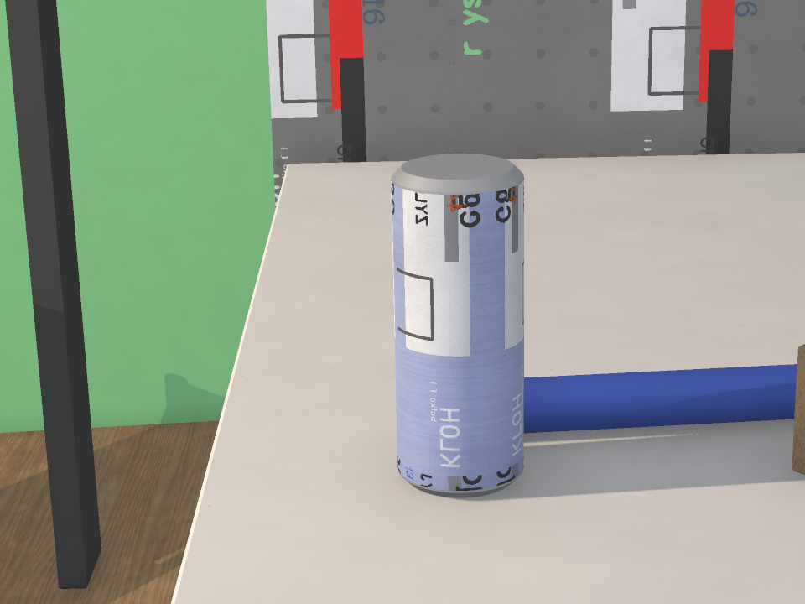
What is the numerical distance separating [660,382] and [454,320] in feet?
0.42

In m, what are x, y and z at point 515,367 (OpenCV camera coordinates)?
(0.046, 0.026, 0.691)

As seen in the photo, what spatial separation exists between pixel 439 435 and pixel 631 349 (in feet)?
0.68

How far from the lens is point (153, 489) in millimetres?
3014

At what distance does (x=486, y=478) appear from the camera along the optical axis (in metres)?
0.70

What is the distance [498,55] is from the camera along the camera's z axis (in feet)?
4.12

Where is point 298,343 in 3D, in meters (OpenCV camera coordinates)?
(-0.054, 0.022, 0.889)

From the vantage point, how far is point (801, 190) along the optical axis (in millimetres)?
1173

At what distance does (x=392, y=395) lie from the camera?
32.05 inches

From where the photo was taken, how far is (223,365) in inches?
129.39

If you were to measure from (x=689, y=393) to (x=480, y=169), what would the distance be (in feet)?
0.51

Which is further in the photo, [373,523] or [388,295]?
[388,295]

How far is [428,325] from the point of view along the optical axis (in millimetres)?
677

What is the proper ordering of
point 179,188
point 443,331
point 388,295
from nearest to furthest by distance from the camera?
point 443,331, point 388,295, point 179,188

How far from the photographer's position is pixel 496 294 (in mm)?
674

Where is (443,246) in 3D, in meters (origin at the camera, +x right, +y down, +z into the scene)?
(0.016, -0.022, 0.664)

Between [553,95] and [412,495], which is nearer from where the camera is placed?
[412,495]

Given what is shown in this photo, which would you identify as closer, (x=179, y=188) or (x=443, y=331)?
(x=443, y=331)

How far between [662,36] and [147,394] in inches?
85.84

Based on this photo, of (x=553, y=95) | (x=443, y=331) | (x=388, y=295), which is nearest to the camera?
(x=443, y=331)

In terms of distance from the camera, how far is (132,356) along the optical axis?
3263 mm

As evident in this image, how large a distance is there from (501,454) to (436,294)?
0.07 m

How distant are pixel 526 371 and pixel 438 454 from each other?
15.9cm
